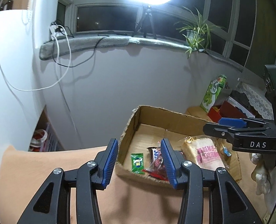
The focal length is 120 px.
Input: Tell me the distance from the camera to the surface at 117,197. Answer in a sentence.
Output: The surface at 117,197 sits 17 cm from the camera.
Input: How far is the windowsill near 103,42 to the surface at 92,139? Answer in a sentence.
Output: The real-world distance between the windowsill near 103,42 and the surface at 92,139 is approximately 64 cm.
Input: Tell me the distance from the viewpoint to the surface at 174,83. Answer in a sentence.
Output: As far as I can tell, the surface at 174,83 is 69 cm from the camera.
